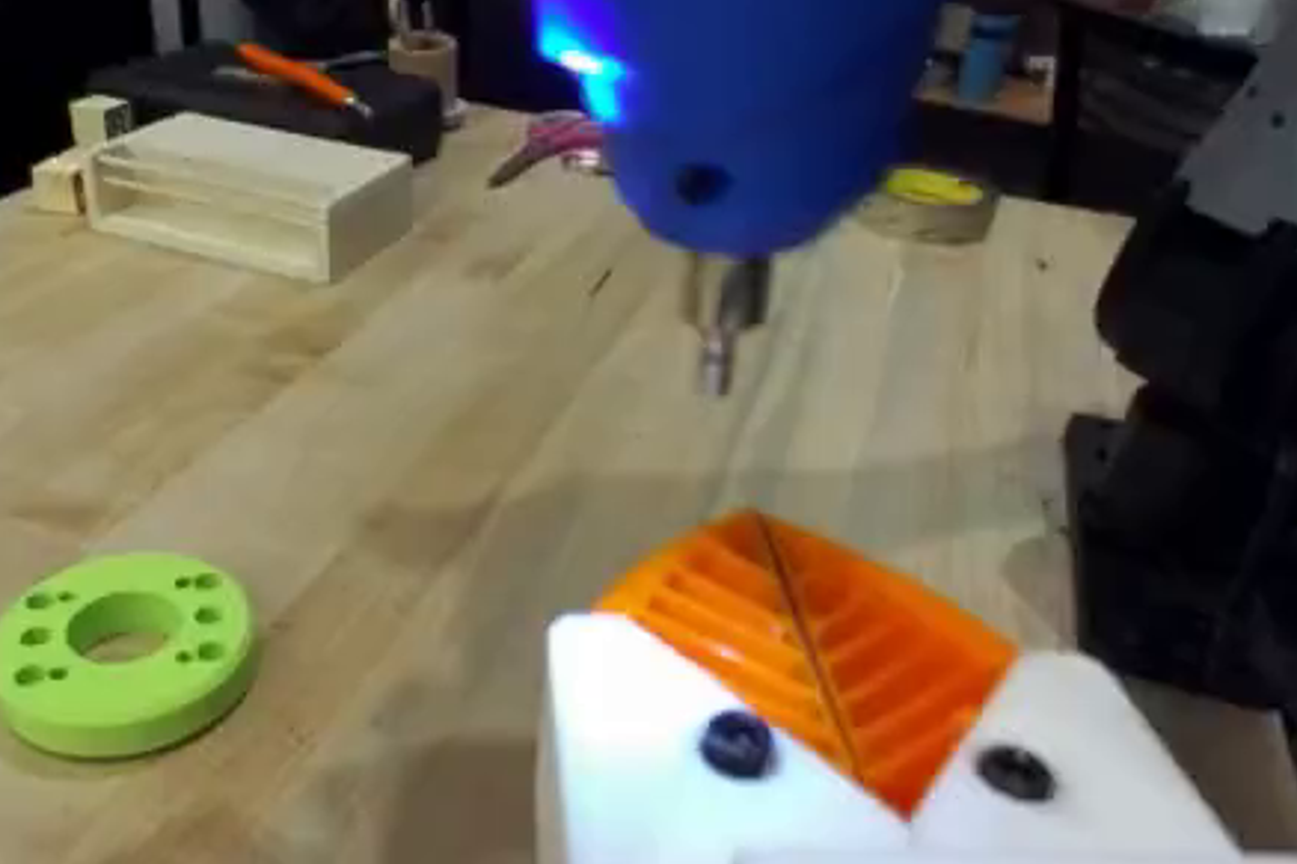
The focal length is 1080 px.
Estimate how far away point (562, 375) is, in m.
0.589
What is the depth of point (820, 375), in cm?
60.7
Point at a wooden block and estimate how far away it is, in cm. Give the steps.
Pixel: (286, 203)
Endpoints: (86, 165), (409, 228)
Size in pixels = sqrt((409 - 86)^2 + (228 - 165)^2) = 329 px
Actual size: about 21.4 cm
Distance from the camera = focal length * actual size / size in pixels = 1080 * 21.4 / 329 = 70.2 cm
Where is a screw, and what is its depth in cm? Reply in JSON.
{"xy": [740, 761], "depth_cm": 11.7}
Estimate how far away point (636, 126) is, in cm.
11.9
